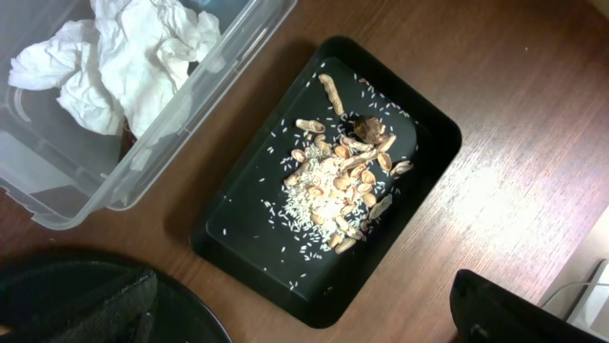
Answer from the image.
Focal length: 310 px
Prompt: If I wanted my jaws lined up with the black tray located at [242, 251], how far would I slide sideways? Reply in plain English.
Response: With respect to the gripper tips, the lateral displacement of the black tray located at [242, 251] is 7.0 centimetres left.

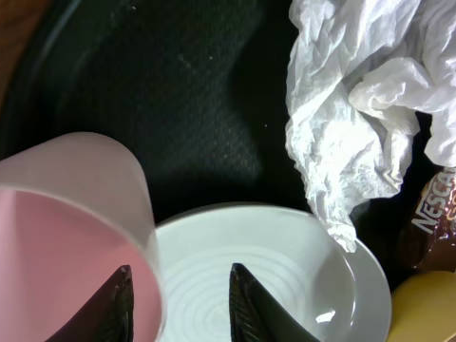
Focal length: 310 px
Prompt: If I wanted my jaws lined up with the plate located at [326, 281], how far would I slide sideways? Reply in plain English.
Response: With respect to the gripper tips, the lateral displacement of the plate located at [326, 281] is 8.9 centimetres right.

